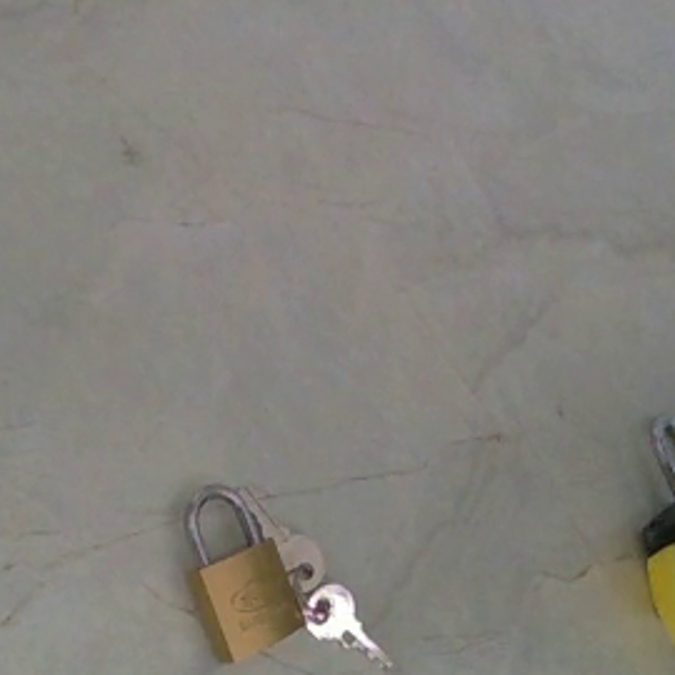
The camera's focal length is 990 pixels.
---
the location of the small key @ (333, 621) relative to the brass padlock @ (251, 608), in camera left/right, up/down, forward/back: 0.023 metres right, 0.009 metres down and 0.020 metres forward
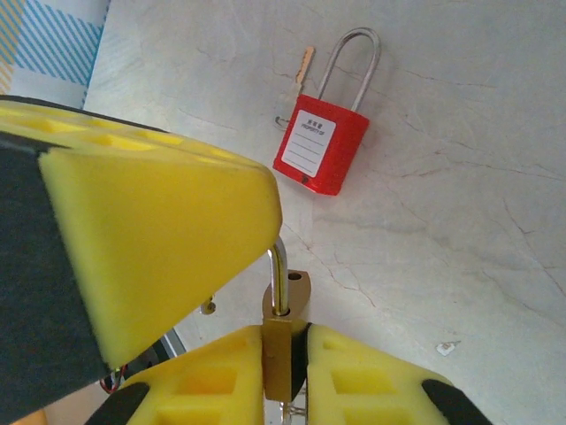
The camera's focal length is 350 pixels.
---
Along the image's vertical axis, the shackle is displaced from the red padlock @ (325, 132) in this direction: up.
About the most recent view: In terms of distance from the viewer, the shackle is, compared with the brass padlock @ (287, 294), farther.
